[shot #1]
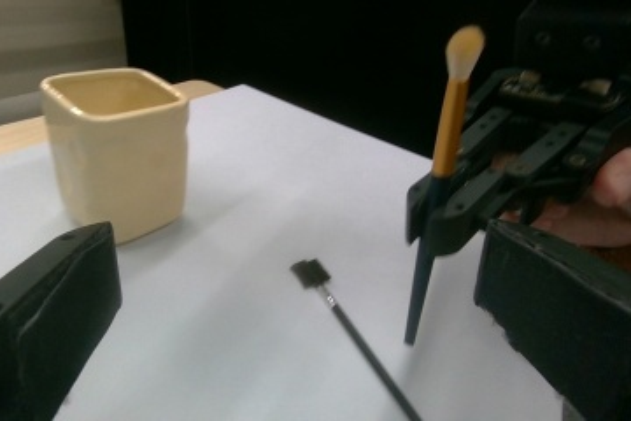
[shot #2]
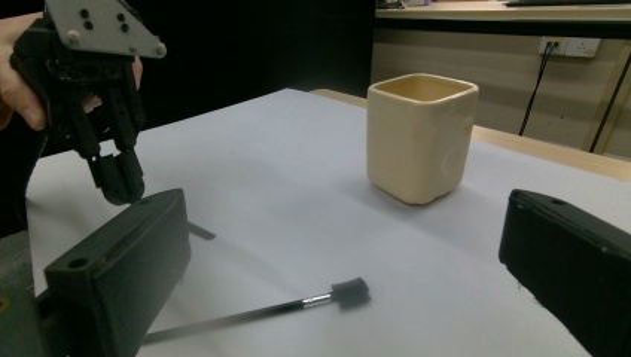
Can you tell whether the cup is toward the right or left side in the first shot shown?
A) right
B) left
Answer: B
